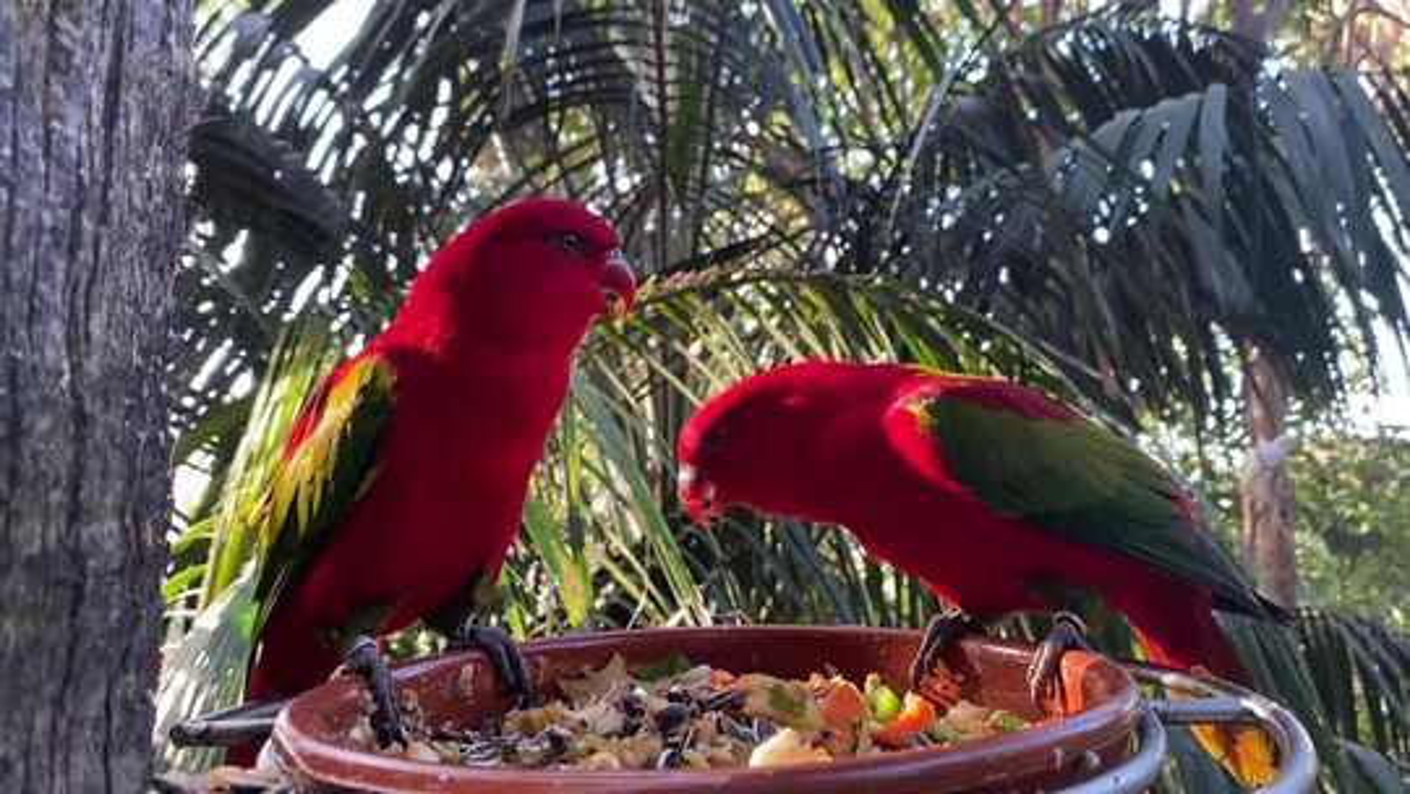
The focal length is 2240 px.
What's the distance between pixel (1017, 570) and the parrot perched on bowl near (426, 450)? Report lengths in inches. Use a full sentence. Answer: The estimated distance from the parrot perched on bowl near (426, 450) to pixel (1017, 570) is 7.5 inches.
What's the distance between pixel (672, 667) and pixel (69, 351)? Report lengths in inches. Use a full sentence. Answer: The estimated distance from pixel (69, 351) to pixel (672, 667) is 7.3 inches.
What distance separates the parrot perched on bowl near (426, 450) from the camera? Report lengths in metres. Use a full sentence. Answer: Looking through the camera, the parrot perched on bowl near (426, 450) is about 0.672 metres away.
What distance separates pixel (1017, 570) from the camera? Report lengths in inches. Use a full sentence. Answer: Measured from the camera, pixel (1017, 570) is 27.9 inches away.
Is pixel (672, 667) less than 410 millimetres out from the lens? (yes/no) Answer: No
